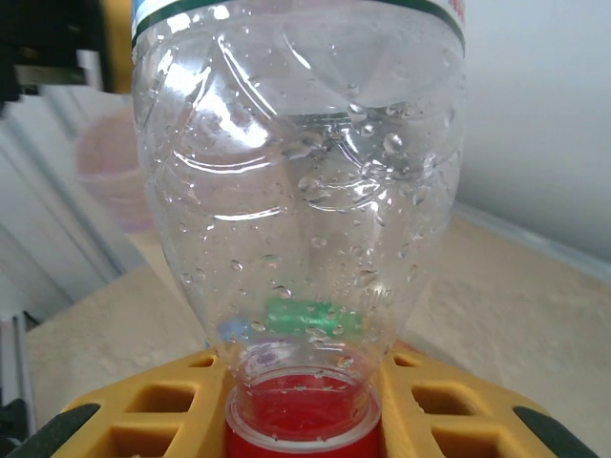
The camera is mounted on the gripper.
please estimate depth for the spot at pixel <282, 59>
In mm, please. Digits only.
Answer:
72
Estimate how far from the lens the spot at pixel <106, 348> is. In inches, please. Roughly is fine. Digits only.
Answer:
24
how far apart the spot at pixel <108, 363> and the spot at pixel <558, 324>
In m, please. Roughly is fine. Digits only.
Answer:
0.64
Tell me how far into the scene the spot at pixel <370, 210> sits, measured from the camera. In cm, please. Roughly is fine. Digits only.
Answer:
7
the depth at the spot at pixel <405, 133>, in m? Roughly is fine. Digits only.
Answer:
0.08
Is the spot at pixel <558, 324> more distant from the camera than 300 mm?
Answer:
Yes.
